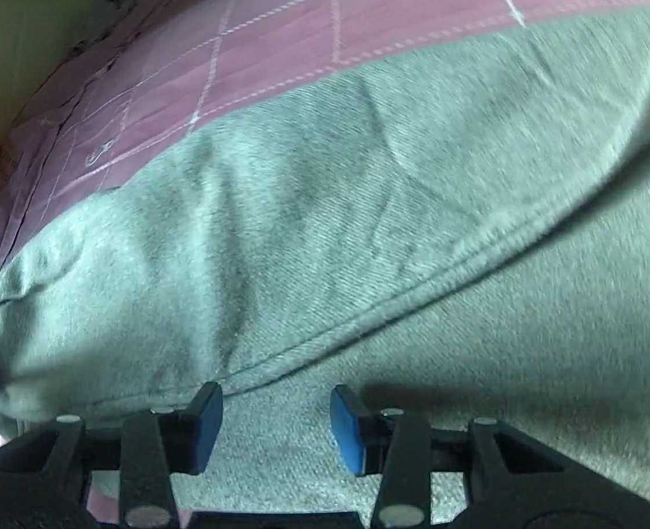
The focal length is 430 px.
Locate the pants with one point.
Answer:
(346,202)

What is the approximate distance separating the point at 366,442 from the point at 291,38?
432 millimetres

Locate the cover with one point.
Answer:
(346, 11)

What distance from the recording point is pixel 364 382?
0.154m

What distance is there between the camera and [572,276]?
141mm

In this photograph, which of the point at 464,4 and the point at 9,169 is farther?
the point at 9,169

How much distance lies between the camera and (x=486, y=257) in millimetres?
154

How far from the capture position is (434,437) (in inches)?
3.45

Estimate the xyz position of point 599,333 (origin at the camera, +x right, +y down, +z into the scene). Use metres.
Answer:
(0.099, 0.022, 0.130)

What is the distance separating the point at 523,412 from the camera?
12.9cm

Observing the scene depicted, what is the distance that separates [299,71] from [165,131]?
17.7 centimetres

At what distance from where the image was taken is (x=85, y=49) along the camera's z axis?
920 millimetres

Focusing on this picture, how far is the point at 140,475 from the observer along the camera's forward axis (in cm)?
6.2

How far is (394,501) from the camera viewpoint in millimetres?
61

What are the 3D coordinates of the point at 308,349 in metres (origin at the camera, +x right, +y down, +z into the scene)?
(-0.006, 0.033, 0.165)

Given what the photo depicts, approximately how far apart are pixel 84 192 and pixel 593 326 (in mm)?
555

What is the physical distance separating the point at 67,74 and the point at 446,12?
0.966m

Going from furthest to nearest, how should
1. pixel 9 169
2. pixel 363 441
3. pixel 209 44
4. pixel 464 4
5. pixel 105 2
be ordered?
pixel 105 2 → pixel 9 169 → pixel 209 44 → pixel 464 4 → pixel 363 441
